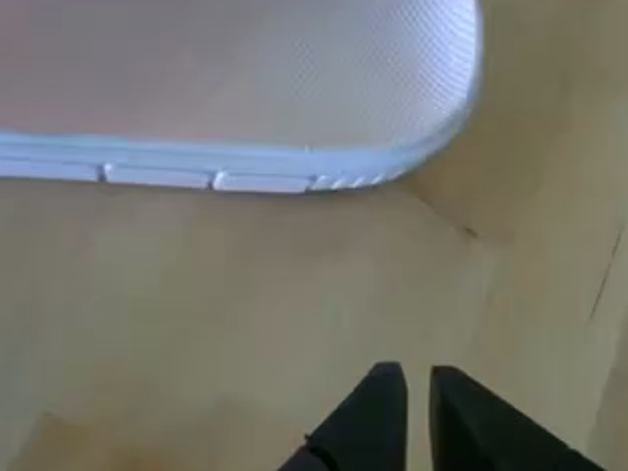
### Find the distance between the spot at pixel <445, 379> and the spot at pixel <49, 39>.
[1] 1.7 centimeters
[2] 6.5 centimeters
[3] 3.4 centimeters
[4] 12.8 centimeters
[4] 12.8 centimeters

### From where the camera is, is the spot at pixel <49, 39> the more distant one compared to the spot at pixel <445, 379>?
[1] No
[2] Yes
[2] Yes

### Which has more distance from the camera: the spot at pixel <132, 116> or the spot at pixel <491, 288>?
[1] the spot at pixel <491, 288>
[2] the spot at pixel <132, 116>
[1] the spot at pixel <491, 288>

